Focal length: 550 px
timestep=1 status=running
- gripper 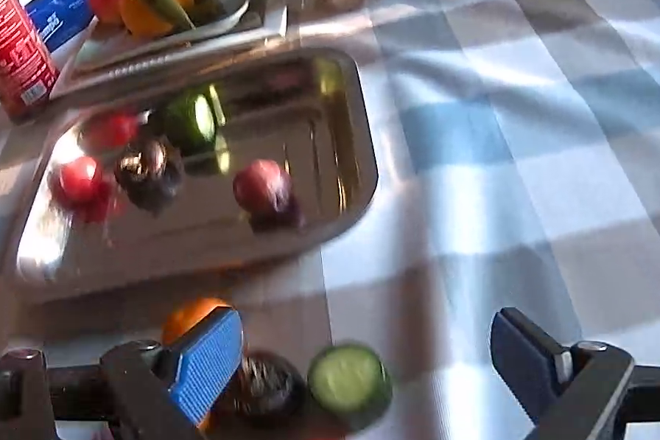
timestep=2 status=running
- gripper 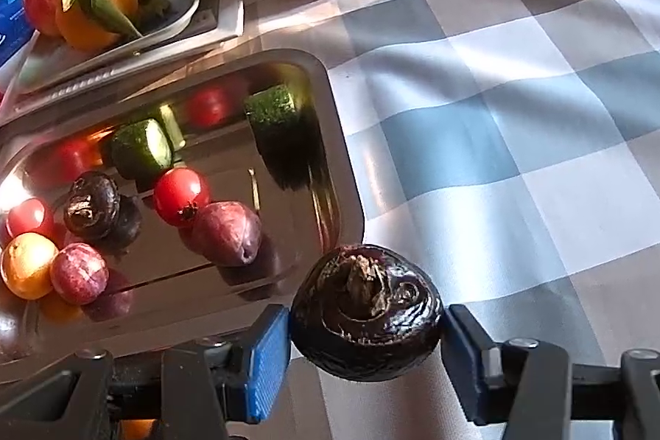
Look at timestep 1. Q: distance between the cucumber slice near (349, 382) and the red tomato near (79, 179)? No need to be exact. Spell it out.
twenty-six centimetres
